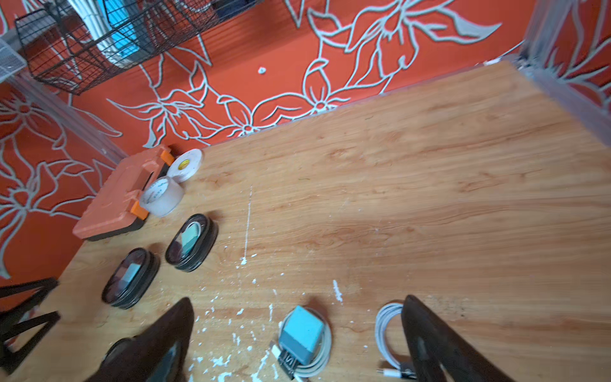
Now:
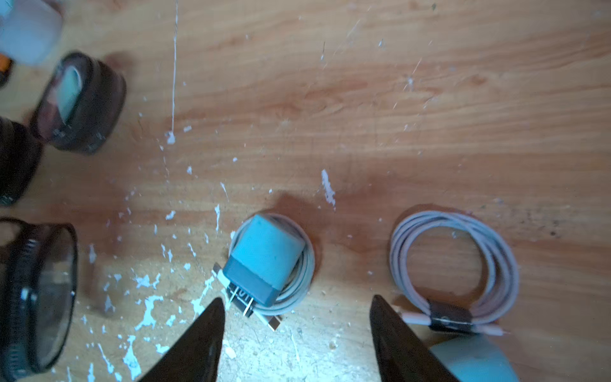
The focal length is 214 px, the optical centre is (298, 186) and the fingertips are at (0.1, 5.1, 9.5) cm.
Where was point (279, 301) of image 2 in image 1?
[310, 367]
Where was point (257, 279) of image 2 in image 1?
[298, 344]
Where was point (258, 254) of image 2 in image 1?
[300, 328]
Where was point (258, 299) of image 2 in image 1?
[299, 359]
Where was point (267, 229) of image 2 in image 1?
[304, 314]
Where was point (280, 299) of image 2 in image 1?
[311, 365]
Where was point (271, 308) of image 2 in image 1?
[305, 372]
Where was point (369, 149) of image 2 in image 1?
[358, 267]
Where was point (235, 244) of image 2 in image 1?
[282, 329]
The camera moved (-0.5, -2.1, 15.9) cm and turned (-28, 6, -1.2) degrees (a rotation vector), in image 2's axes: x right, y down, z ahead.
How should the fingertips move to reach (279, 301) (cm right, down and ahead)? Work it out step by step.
Match in image 1: (310, 367)
Lens distortion: small, but non-square pixels can throw off triangulation
Estimated depth ~ 15.6 cm
Right of the camera ~ -1.4 cm
Down from the camera ~ 7.8 cm
Offset = (right, down, depth) - fingertips = (-1.4, 7.8, 15.6) - (0.1, 5.1, 9.5) = (-1.5, 2.7, 6.1) cm
Would closing now pinch that exact spot? no
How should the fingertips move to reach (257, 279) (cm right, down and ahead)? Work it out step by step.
Match in image 1: (298, 344)
Lens distortion: small, but non-square pixels can throw off triangulation
Estimated depth ~ 14.1 cm
Right of the camera ~ -2.7 cm
Down from the camera ~ 5.7 cm
Offset = (right, down, depth) - fingertips = (-2.7, 5.7, 14.1) - (0.1, 5.1, 9.5) = (-2.8, 0.6, 4.6) cm
Would closing now pinch that exact spot? no
